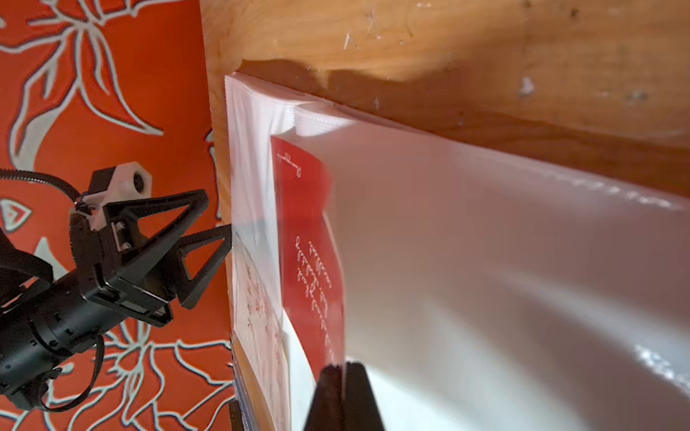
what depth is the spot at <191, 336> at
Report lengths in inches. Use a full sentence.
The depth of the spot at <191, 336> is 26in.

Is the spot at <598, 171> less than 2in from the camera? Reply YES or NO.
NO.

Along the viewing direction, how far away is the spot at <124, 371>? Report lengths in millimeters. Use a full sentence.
The camera sees the spot at <124, 371> at a depth of 625mm.

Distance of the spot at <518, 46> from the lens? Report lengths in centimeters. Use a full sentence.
Seen from the camera, the spot at <518, 46> lies at a depth of 8cm.

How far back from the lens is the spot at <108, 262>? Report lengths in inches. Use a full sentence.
In this image, the depth of the spot at <108, 262> is roughly 12in.

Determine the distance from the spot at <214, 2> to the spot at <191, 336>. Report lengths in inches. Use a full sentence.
As the crow flies, the spot at <214, 2> to the spot at <191, 336> is 19in.

